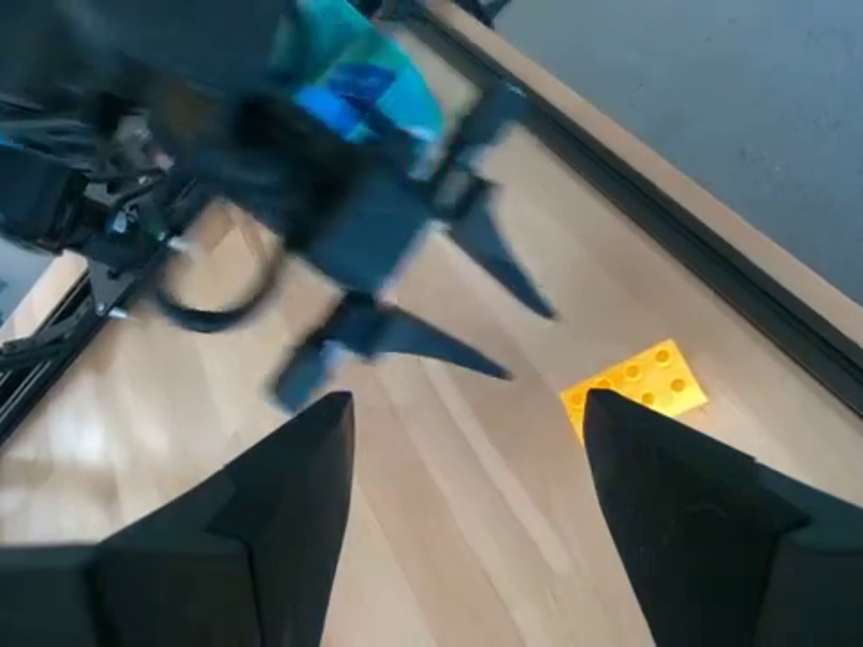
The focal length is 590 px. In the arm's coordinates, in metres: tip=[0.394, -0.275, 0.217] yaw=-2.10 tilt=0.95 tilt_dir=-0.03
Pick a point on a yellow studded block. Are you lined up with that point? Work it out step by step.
Yellow studded block: at (651, 378)
Going straight down, the gripper lands at: (711, 526)
Error right in the picture ≈ -0.013 m
Error up in the picture ≈ 0.074 m
Picture right, in the arm's axes = (cos(yaw), sin(yaw)) = (cos(-2.10), sin(-2.10)) = (-0.505, -0.863)
Picture up, in the arm's axes = (-sin(yaw), cos(yaw)) = (0.863, -0.505)
Move = error right × picture right + error up × picture up = -0.013 × (-0.505, -0.863) + 0.074 × (0.863, -0.505) = (0.070, -0.026) m
Goal = tip + move = (0.394, -0.275) + (0.070, -0.026) = (0.464, -0.301) m
Length of the move = √(0.070² + (-0.026)²) = 0.075 m
Lined up (within 0.02 m)? 0.075 ≥ 0.02, so no
